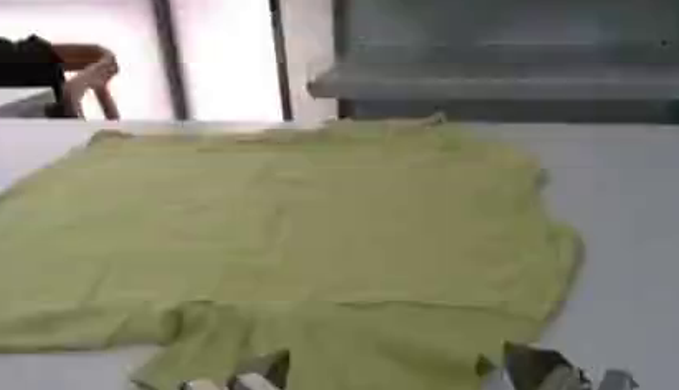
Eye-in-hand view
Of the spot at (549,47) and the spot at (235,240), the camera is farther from the spot at (549,47).
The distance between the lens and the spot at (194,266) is 390 mm.
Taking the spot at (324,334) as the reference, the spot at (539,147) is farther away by 273 mm.
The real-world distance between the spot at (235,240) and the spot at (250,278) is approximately 62 mm.
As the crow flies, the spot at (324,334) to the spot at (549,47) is 1324 mm.
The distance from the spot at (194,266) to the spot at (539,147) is 379 mm.
